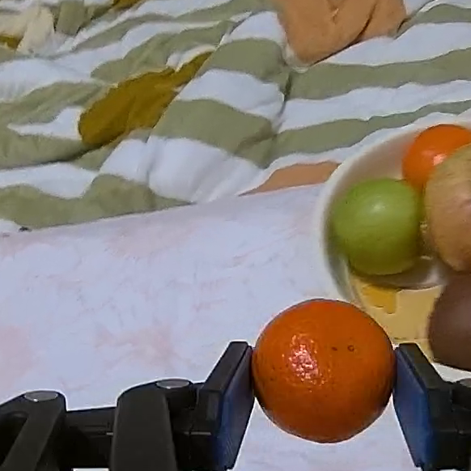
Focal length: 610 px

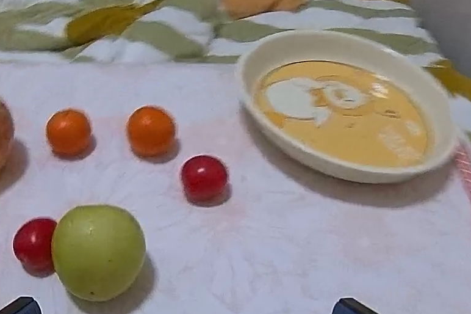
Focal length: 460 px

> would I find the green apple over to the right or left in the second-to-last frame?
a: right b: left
a: right
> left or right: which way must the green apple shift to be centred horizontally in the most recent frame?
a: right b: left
a: right
